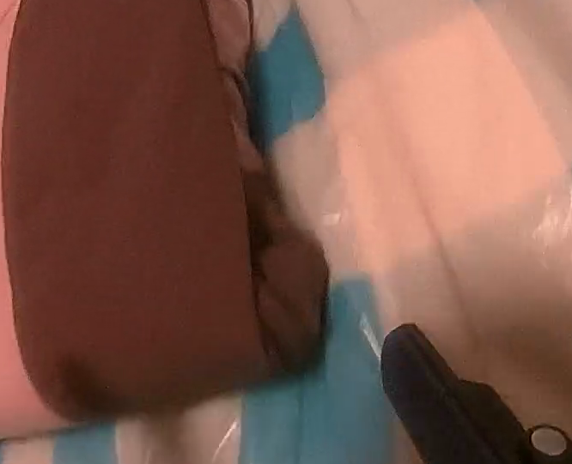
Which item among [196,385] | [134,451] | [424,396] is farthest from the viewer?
[134,451]

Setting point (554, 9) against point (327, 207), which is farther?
point (327, 207)

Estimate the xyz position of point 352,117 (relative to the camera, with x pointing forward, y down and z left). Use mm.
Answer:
(153, -33, -20)

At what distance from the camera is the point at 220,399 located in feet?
0.499

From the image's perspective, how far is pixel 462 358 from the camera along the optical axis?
0.115 metres

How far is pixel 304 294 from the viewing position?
0.438 feet

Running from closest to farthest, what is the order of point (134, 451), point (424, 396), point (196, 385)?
1. point (424, 396)
2. point (196, 385)
3. point (134, 451)

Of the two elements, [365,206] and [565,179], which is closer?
[565,179]

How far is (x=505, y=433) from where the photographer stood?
0.081 m

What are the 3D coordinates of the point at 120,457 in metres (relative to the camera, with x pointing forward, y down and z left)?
(0.168, 0.081, 0.054)

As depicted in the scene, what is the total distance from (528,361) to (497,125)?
0.177 ft

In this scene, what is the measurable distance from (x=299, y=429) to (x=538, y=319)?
0.067 meters

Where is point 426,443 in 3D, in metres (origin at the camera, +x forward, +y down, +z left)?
(0.097, 0.042, -0.029)

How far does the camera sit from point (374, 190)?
0.468 ft

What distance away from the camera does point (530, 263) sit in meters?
0.106

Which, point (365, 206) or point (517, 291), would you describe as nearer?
point (517, 291)

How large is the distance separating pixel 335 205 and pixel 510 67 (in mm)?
63

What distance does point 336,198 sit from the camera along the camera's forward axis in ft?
0.499

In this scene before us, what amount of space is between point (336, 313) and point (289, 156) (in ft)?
0.178

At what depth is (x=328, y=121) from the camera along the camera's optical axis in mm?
160

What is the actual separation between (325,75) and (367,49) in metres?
0.017

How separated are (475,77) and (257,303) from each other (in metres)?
0.079

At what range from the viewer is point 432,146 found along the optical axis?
5.16 inches
